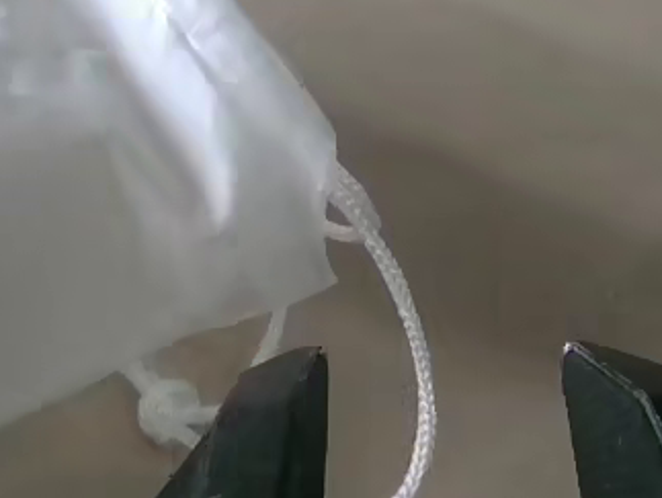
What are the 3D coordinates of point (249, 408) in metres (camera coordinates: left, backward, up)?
(0.008, -0.078, -0.016)

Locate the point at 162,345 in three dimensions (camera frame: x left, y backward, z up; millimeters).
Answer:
(30, -145, -18)

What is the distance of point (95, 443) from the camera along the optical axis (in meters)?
0.132

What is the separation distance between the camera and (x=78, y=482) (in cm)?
12.7

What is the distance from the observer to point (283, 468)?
0.224 feet

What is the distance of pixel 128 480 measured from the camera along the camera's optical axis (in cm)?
13.0

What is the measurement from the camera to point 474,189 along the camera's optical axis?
8.51 inches

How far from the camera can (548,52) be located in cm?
28.6

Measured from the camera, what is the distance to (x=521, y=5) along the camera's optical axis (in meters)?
0.306

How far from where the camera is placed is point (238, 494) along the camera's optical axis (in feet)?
0.217

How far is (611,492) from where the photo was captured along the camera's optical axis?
7.8 cm
